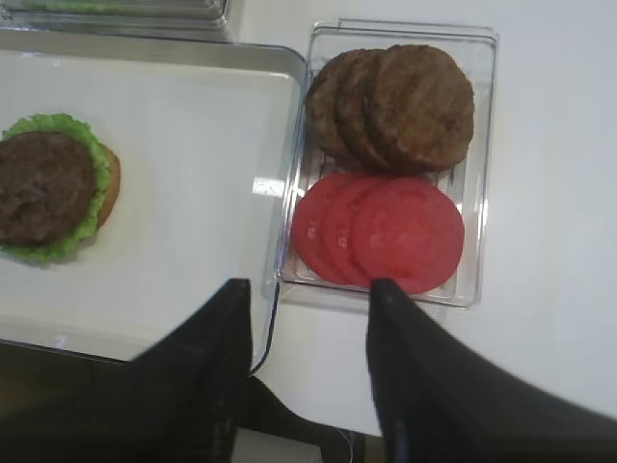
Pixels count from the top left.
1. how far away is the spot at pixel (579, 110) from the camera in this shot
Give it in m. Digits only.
0.356
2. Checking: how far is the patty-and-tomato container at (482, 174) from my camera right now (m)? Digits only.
0.350
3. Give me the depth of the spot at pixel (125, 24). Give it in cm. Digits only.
39.2
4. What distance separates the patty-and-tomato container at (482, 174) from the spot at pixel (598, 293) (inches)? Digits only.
4.5
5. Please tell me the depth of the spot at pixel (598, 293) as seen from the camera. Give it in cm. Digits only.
33.0
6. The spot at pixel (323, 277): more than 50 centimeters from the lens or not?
No
